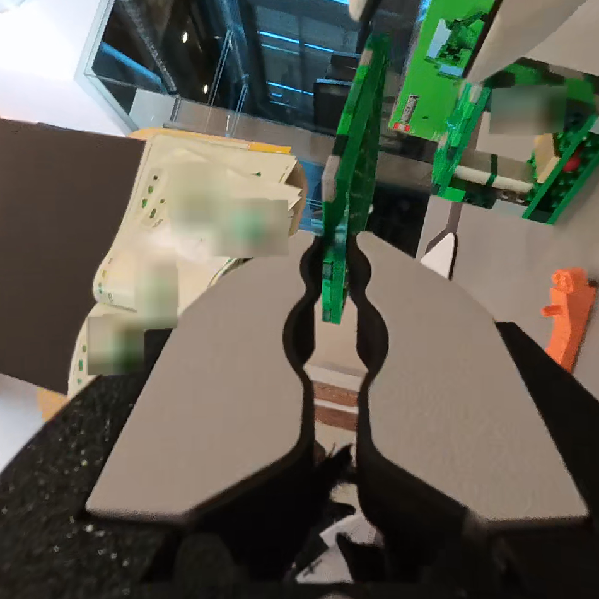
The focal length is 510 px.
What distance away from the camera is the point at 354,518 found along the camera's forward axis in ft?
1.69

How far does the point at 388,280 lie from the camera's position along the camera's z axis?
0.10 meters

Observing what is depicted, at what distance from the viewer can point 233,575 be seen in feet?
0.19

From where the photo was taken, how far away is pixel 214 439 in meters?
0.07

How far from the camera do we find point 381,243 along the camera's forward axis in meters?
0.12

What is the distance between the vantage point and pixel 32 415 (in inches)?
154.86

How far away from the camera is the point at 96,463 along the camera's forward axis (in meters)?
0.07

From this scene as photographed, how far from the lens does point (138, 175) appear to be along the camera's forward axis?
0.56 metres

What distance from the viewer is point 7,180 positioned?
24.37 inches
